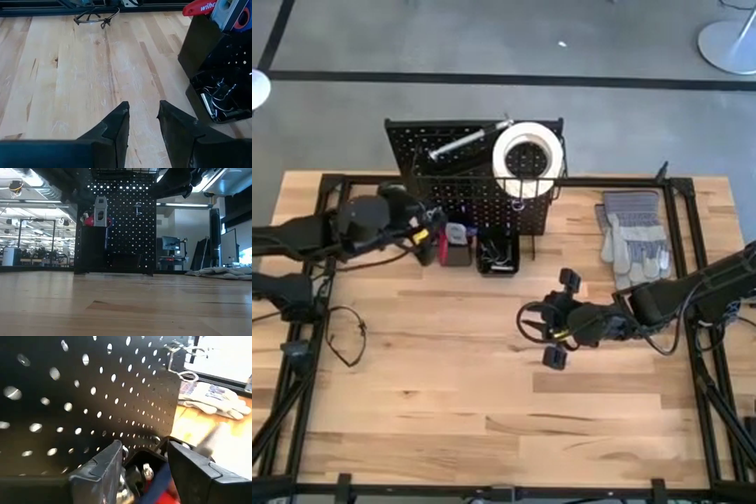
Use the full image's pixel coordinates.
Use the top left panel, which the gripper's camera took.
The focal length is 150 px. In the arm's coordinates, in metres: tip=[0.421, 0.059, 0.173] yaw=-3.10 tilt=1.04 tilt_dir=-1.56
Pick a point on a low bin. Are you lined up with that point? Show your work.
Low bin: pixel (218, 101)
Going straight down, the gripper lands at: (130, 162)
Error right in the image ≈ 0.159 m
Error up in the image ≈ 0.094 m
Image right, in the arm's axes = (cos(yaw), sin(yaw)) = (cos(-3.10), sin(-3.10)) = (-0.999, -0.042)
Image up, in the arm's axes = (-sin(yaw), cos(yaw)) = (0.042, -0.999)
Move = error right × image right + error up × image up = 0.159 × (-0.999, -0.042) + 0.094 × (0.042, -0.999) = (-0.155, -0.101) m
New position = tip + move = (0.421, 0.059) + (-0.155, -0.101) = (0.266, -0.042) m
Length of the move = √((-0.155)² + (-0.101)²) = 0.185 m
Lined up (within 0.02 m)? 0.185 ≥ 0.02, so no
